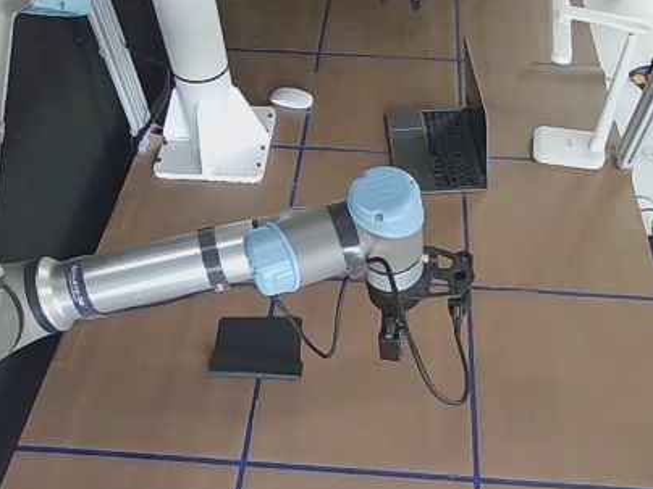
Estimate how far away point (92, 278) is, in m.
0.721
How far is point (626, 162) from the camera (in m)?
1.420
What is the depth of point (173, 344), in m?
1.157
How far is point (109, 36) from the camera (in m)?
1.239
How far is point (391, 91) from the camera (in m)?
1.622
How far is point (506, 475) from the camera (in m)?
1.012
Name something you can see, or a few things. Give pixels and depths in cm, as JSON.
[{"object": "white desk lamp", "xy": [568, 147], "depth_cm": 144.7}, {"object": "white computer mouse", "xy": [291, 97], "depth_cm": 156.5}]
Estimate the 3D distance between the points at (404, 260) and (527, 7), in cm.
156.8
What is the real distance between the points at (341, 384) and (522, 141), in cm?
81.2
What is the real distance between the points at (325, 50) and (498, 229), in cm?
79.4
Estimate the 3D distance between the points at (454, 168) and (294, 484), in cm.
83.0
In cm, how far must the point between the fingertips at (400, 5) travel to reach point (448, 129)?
31.7
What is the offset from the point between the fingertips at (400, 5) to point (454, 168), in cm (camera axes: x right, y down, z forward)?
13.7, 35.4, 7.6
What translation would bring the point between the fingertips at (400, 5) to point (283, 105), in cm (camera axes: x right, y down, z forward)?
-29.0, 16.0, 20.9
